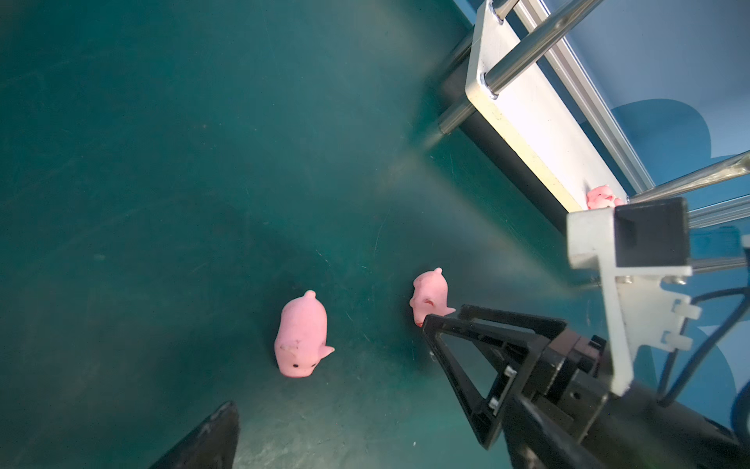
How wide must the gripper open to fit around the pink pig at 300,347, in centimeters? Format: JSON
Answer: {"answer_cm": 3.1}
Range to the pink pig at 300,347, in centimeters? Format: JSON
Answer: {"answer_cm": 15.3}
